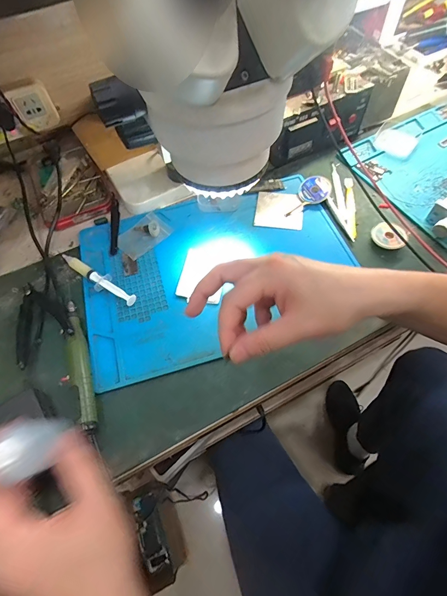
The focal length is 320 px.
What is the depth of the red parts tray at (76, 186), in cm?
52.8
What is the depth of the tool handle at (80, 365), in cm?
35.7
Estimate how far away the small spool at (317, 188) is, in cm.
48.2
